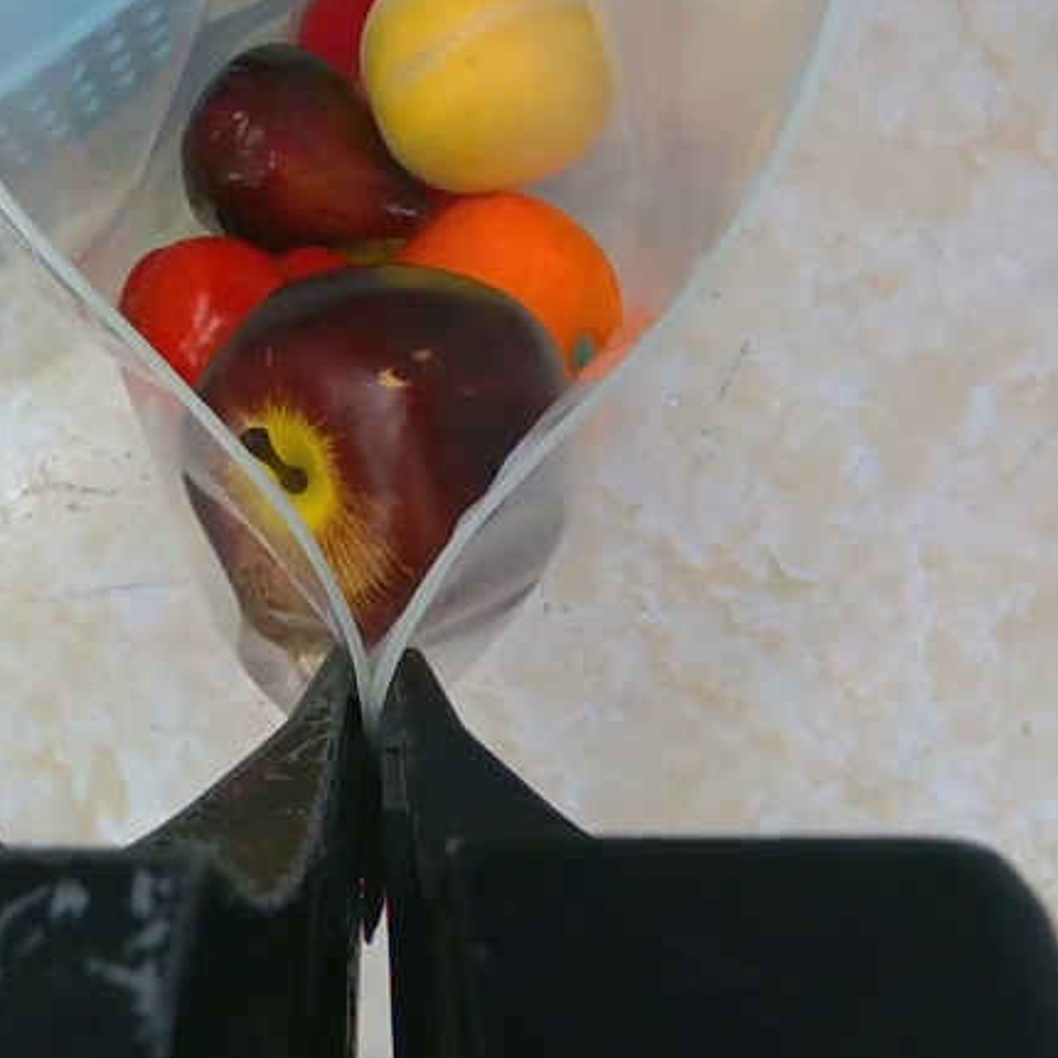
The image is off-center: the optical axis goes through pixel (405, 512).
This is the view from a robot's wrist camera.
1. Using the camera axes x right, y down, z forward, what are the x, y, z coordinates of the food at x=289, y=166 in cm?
-2.9, -8.6, 23.9
